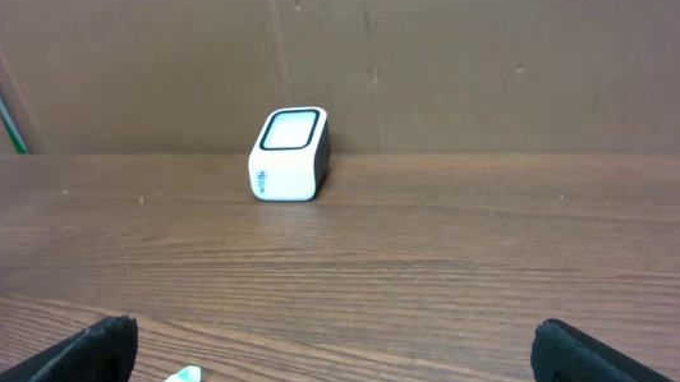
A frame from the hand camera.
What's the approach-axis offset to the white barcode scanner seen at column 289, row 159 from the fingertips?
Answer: roughly 41.5 centimeters
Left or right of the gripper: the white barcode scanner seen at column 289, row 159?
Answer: left
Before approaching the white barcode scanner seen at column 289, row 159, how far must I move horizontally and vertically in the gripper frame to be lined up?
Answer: left 5.7 centimeters, down 11.1 centimeters
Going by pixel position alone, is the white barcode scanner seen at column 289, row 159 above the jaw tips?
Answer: yes
